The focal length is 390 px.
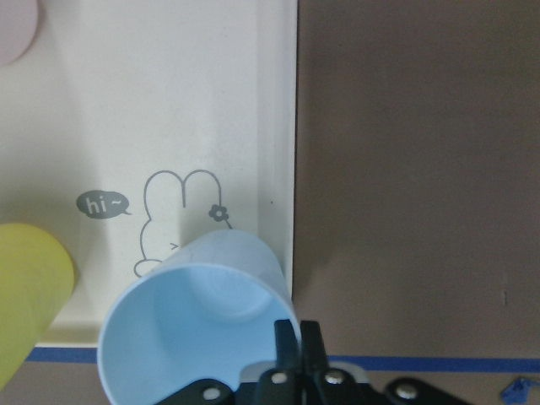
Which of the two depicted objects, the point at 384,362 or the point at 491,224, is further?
the point at 384,362

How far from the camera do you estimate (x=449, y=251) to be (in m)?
0.222

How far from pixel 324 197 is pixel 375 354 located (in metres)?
0.104

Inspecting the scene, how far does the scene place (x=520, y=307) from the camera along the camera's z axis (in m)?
0.230

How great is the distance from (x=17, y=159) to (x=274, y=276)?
152 millimetres

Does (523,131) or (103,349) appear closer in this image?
(103,349)

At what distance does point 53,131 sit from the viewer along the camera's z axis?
20.4 centimetres

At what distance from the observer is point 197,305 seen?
0.711ft

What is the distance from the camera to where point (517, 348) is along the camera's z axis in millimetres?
237

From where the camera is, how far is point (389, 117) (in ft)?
0.669

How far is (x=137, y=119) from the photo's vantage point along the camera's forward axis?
0.666 ft

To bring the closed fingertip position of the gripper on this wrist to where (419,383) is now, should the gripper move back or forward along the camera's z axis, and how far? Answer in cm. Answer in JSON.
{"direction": "back", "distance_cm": 5.4}

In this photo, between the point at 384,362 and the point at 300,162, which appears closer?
the point at 300,162

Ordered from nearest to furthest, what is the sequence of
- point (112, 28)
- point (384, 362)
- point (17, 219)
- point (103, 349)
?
point (103, 349), point (112, 28), point (17, 219), point (384, 362)

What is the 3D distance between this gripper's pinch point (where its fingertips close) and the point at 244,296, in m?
0.067

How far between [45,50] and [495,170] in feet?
0.791

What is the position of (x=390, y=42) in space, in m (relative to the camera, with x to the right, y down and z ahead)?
(0.059, -0.081, 0.195)

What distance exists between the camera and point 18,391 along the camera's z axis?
0.803 ft

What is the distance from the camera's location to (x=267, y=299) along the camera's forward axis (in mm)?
218

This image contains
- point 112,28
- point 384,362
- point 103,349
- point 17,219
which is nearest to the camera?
point 103,349

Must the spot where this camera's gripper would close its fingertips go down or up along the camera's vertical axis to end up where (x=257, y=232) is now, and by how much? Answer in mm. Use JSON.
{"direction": "up", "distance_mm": 42}

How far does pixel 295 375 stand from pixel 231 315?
0.358ft

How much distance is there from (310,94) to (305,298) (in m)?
0.115

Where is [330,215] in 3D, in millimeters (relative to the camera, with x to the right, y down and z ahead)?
(32, 6, 217)

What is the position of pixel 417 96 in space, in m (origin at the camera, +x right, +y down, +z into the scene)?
(0.075, -0.055, 0.201)

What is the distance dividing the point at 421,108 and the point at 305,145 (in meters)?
0.062

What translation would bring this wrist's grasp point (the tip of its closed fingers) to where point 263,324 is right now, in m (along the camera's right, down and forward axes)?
(-0.017, 0.007, 0.050)
